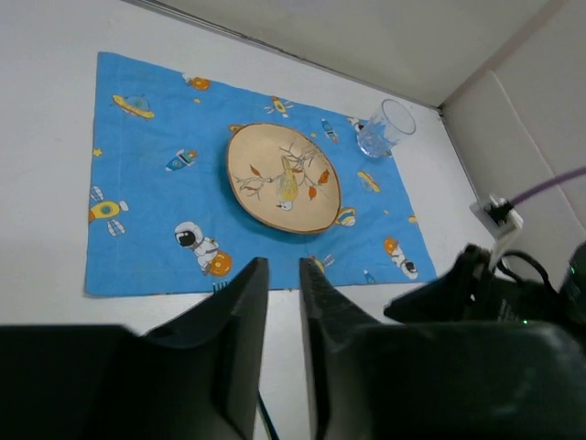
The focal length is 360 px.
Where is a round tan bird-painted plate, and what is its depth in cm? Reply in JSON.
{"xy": [284, 181], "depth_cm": 56.0}
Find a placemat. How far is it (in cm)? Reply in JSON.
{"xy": [166, 123], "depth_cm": 50.7}
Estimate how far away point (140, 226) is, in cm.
42.1
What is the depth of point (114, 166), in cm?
44.0
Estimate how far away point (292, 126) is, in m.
0.64
